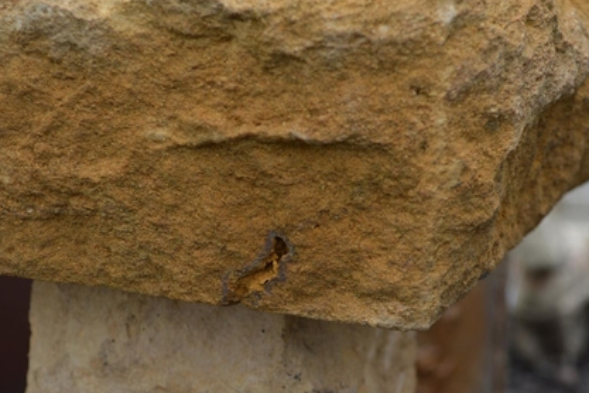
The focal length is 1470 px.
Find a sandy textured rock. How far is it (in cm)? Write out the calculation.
Pixel: (208, 376)
Opposite edges: (33, 362), (411, 390)
Apparent span = sqrt((411 - 33)^2 + (390 - 362)^2) = 379 px
True span ≈ 20.0 cm
Depth = focal length * true span / apparent span = 1470 * 20.0 / 379 = 77.6 cm
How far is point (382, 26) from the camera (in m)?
0.61
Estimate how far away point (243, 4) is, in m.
0.62
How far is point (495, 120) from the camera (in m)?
0.63
